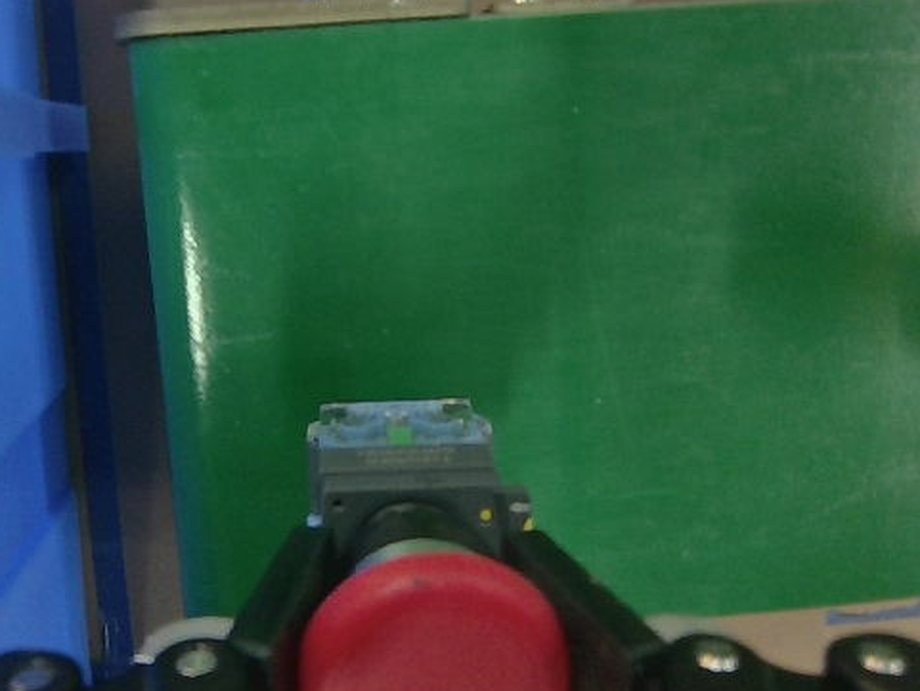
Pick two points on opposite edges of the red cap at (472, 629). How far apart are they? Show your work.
Real size ≈ 3.5 cm
Opposite edges: (306, 629), (563, 629)
Size in the image = 563 − 306 = 257 px
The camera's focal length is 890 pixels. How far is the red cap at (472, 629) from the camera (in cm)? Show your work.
Depth = focal length × real size / size in the image = 890 × 3.5 / 257 = 12.1 cm
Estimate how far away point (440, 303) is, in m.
0.21
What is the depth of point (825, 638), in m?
0.29
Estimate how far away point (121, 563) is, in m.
0.28
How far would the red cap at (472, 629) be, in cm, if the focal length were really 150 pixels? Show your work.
Depth = focal length × real size / size in the image = 150 × 3.5 / 257 = 2.0 cm
